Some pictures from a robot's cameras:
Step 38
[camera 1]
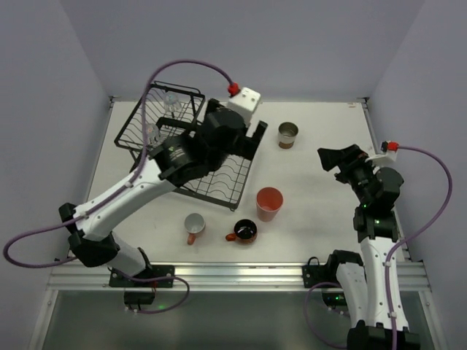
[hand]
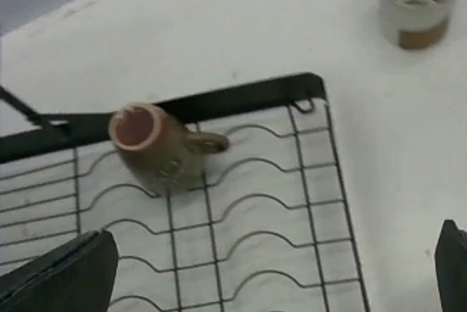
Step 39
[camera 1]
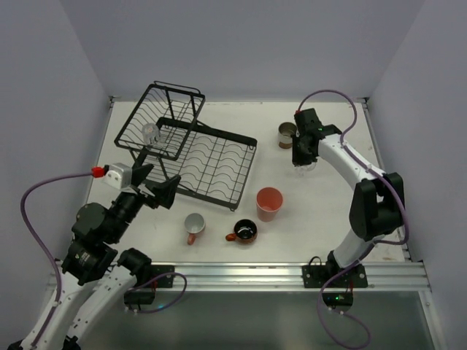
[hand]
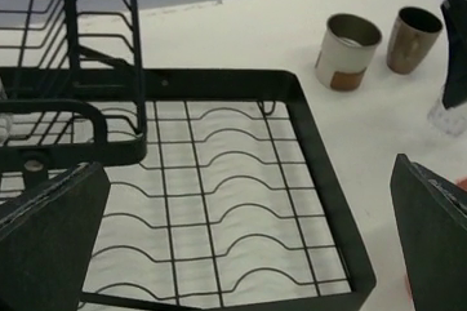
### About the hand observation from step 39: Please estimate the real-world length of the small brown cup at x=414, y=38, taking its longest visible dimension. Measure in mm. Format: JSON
{"answer_mm": 100}

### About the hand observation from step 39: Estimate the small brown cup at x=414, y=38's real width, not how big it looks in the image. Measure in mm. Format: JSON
{"answer_mm": 60}

